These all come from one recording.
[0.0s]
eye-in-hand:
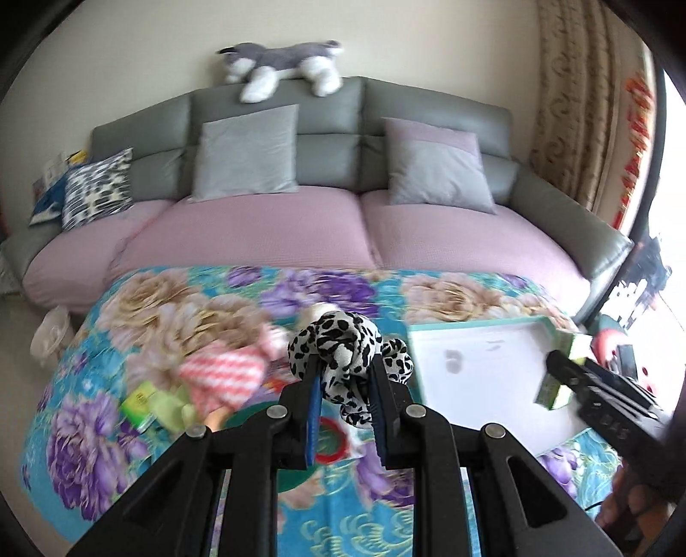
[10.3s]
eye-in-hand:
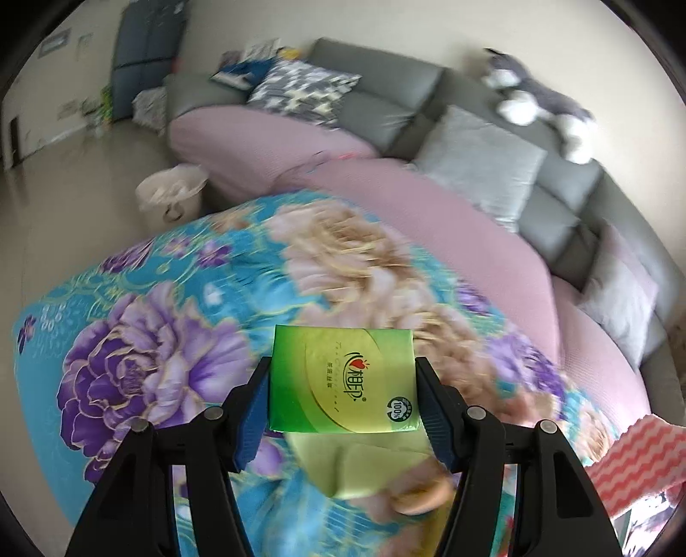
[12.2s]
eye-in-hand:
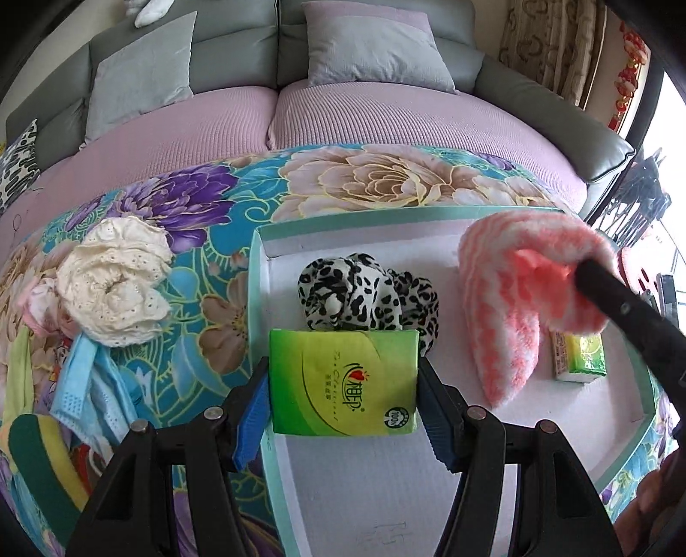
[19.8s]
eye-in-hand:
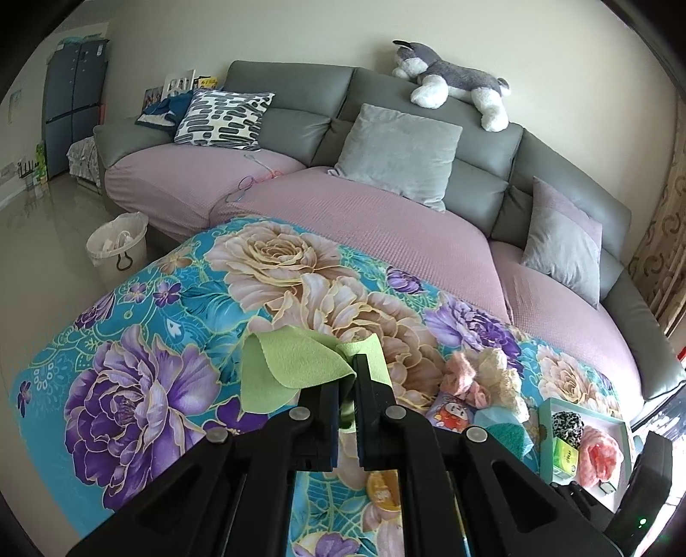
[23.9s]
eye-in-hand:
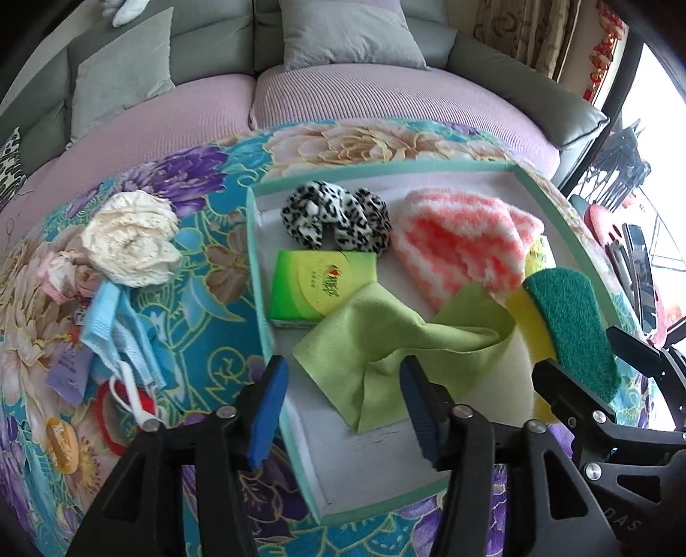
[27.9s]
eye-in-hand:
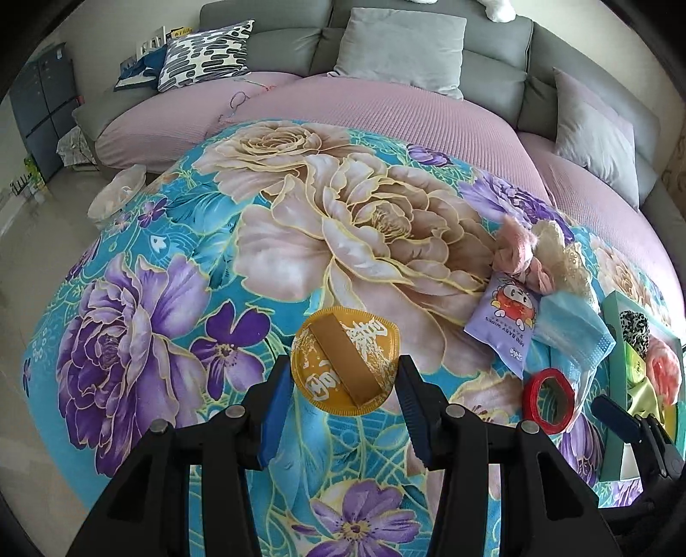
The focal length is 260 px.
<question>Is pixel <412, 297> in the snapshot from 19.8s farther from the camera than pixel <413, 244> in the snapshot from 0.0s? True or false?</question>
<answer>False</answer>
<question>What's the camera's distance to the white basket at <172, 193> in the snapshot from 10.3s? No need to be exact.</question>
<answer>688 millimeters</answer>
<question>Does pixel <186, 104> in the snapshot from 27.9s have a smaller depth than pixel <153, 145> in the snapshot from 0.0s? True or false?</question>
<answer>True</answer>
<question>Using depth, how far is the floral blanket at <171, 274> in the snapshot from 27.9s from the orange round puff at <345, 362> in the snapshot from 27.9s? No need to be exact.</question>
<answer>193 millimeters</answer>
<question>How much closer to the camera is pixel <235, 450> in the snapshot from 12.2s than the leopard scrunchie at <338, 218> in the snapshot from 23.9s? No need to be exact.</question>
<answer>99 millimeters</answer>
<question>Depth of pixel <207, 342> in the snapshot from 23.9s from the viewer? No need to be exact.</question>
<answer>160 millimeters</answer>
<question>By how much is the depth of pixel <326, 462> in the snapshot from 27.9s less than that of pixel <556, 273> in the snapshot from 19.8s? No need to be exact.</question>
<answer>531 millimeters</answer>
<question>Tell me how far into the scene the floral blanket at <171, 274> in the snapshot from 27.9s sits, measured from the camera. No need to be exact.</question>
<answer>208 millimeters</answer>
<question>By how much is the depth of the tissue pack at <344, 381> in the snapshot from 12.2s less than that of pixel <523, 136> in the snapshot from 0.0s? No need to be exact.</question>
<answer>1029 millimeters</answer>
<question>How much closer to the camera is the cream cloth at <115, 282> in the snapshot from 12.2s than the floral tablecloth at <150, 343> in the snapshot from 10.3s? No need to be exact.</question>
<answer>73 millimeters</answer>
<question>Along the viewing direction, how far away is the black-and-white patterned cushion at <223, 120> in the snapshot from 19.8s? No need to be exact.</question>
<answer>836 millimeters</answer>
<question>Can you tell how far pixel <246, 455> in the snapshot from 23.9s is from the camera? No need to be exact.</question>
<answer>63 millimeters</answer>
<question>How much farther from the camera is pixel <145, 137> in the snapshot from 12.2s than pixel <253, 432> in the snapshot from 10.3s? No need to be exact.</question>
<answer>254 millimeters</answer>
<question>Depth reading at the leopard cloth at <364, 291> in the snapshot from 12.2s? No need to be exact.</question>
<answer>119 millimeters</answer>
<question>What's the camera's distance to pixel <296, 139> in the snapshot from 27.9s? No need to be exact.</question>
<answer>330 millimeters</answer>
